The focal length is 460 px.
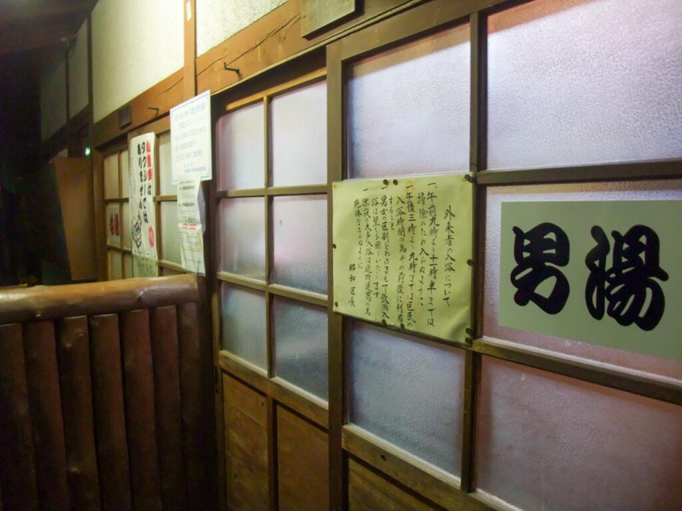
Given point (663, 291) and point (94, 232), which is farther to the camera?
point (94, 232)

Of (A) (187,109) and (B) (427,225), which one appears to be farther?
(A) (187,109)

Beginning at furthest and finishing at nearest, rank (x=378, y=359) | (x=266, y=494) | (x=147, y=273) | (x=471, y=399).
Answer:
(x=147, y=273), (x=266, y=494), (x=378, y=359), (x=471, y=399)

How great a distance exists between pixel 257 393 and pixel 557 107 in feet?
7.98

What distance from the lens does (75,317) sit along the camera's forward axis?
2809mm

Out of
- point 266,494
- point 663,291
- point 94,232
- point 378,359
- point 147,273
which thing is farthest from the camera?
point 94,232

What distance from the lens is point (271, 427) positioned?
2.89 meters

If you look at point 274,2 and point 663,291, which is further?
point 274,2

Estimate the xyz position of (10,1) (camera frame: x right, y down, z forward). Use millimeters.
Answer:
(-3607, -2777, 5055)

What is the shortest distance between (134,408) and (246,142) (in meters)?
1.90

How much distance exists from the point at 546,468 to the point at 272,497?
1.97m

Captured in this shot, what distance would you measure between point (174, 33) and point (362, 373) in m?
3.18

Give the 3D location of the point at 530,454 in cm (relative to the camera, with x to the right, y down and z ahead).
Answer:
(64, 67, 157)

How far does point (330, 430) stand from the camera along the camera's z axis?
2.33 m

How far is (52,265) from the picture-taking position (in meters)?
7.45

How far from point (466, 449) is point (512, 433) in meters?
0.19

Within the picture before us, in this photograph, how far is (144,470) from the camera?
3.13 meters

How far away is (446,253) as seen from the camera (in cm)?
170

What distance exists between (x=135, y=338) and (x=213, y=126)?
5.01 feet

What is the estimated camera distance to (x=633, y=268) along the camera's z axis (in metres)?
1.23

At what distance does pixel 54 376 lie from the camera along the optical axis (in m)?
2.75

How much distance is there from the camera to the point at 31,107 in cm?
984

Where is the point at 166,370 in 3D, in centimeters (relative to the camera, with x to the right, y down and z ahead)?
(-121, 79, 319)
